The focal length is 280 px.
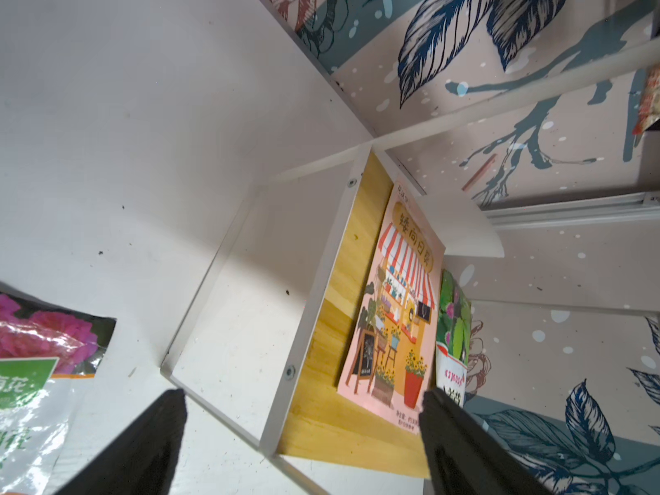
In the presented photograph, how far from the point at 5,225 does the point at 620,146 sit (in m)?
0.867

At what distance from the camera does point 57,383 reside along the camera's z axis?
182 millimetres

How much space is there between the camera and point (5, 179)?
16.7cm

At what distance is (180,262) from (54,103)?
0.148 meters

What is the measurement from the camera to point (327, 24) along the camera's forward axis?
41.2 centimetres

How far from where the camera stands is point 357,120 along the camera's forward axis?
501 millimetres

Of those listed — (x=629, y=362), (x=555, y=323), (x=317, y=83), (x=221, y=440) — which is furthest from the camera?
(x=555, y=323)

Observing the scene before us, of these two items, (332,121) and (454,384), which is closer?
(454,384)

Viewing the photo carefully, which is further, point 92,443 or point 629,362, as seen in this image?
point 629,362

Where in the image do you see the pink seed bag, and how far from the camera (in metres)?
(397, 308), 0.226 metres

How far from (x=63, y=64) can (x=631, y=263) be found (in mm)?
939

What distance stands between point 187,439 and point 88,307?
0.487 feet

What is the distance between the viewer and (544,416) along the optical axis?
636 millimetres

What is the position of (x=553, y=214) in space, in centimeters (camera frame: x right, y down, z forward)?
(53.3, -7.5, 72.5)

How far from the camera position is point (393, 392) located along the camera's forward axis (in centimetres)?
21.1

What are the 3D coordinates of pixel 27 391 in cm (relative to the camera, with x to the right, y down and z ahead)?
(-20.5, 9.1, 17.0)

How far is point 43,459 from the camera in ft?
0.583

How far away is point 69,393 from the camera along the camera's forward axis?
18.8 cm
